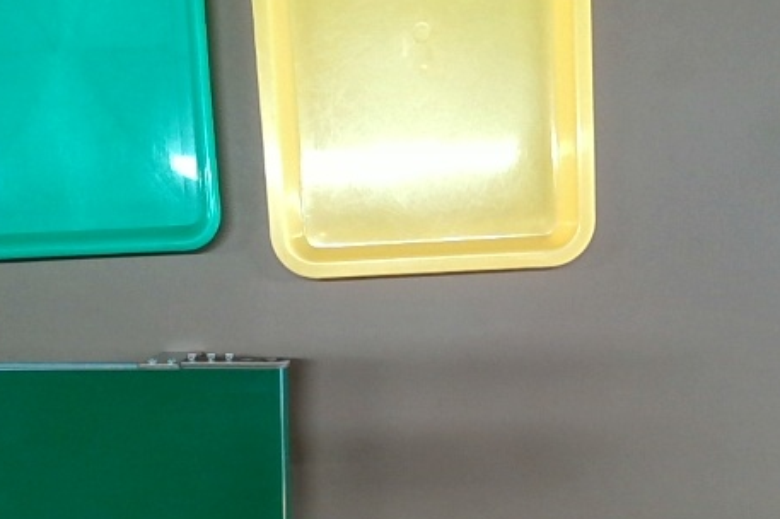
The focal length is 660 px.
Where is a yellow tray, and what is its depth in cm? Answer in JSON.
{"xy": [425, 38], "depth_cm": 54.2}
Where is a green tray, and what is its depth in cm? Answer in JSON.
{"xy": [46, 52], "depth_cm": 53.9}
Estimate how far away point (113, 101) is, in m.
0.54
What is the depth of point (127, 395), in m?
0.51
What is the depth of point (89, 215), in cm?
55.5
